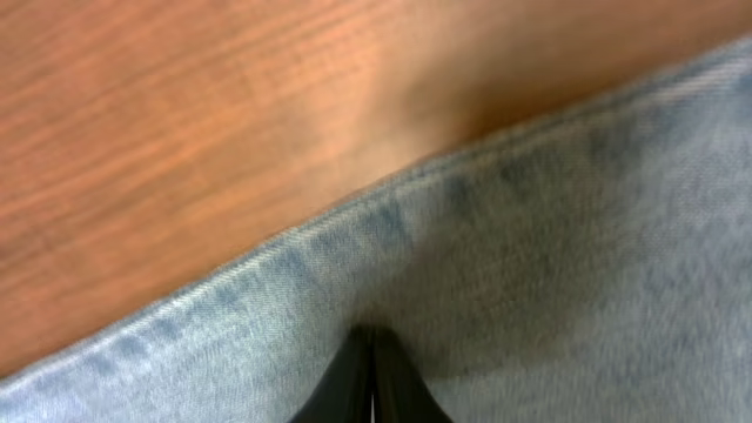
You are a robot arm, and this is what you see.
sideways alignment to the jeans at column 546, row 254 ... 1.5 in right
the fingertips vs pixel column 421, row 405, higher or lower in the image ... higher
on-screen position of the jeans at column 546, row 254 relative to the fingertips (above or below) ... above
